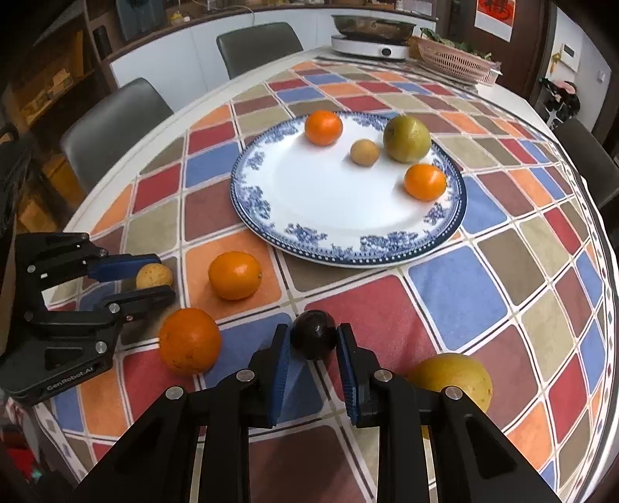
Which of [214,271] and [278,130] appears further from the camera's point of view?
[278,130]

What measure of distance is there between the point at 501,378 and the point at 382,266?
124 millimetres

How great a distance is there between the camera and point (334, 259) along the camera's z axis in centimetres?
15.1

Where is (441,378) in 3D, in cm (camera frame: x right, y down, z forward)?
(5.8, 5.0, 8.7)

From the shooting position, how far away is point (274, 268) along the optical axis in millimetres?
166

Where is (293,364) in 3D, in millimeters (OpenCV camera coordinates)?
(-12, 58, 134)

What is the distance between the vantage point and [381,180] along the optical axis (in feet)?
0.658

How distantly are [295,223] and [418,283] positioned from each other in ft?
0.322

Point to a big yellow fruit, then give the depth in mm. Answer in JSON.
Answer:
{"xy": [451, 377], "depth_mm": 85}

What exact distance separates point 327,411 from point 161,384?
11.5 cm

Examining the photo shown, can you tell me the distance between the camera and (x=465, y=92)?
1.235ft

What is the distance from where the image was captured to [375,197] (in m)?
0.191

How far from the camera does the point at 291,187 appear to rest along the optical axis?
0.658 feet

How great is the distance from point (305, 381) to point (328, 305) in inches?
1.97

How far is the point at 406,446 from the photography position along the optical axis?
0.045 m

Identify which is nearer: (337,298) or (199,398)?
(199,398)

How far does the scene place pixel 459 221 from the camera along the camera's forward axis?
160mm

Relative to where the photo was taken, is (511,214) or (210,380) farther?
(511,214)
